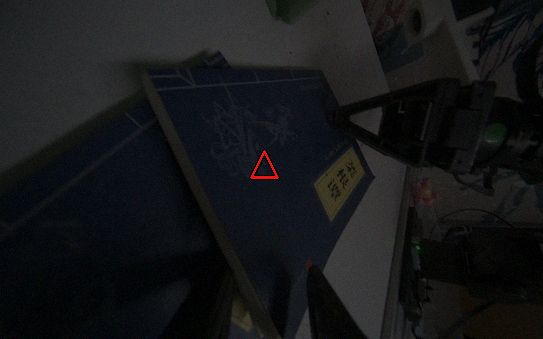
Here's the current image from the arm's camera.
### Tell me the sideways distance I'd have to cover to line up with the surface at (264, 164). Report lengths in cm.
Left: 0.3 cm.

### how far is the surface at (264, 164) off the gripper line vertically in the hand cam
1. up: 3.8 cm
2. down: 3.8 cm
1. up: 3.8 cm

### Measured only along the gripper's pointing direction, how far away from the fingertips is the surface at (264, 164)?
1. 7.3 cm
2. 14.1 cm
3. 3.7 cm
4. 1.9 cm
3. 3.7 cm

